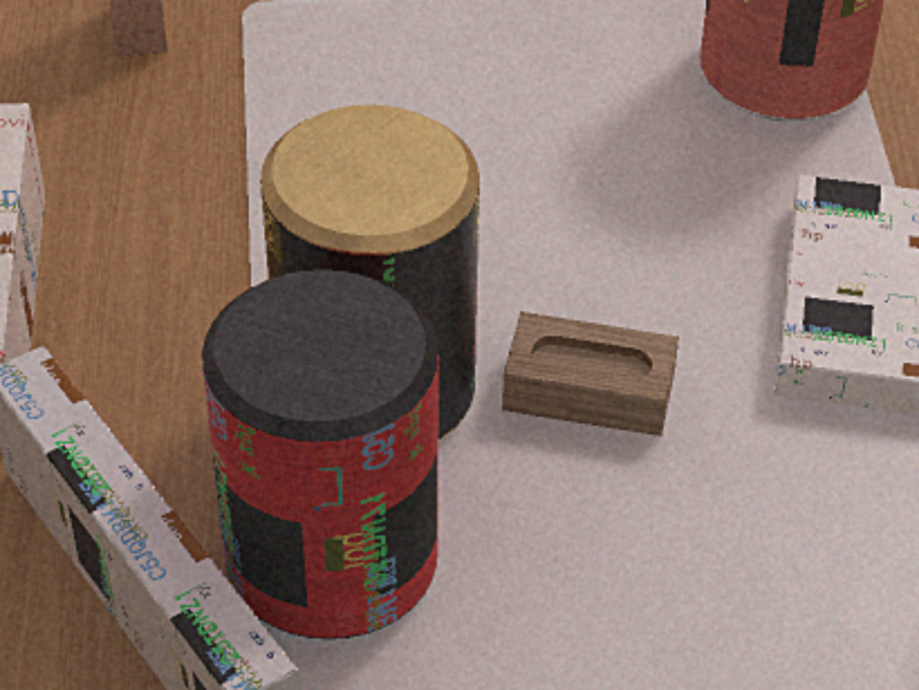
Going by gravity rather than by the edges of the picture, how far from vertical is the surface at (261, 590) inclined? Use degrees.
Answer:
0°
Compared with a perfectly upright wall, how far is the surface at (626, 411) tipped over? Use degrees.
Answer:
0°
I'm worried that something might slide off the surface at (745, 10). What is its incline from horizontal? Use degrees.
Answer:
90°
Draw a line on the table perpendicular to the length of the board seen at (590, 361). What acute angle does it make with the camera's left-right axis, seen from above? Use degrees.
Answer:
79°
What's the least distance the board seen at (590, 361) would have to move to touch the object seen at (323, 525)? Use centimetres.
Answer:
5.8 cm
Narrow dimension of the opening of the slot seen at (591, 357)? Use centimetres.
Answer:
1.7 cm
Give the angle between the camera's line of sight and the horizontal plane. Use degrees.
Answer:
46°
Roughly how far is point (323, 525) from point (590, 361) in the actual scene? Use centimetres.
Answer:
16.1 cm
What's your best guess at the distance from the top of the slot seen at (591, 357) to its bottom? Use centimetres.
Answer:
0.5 cm
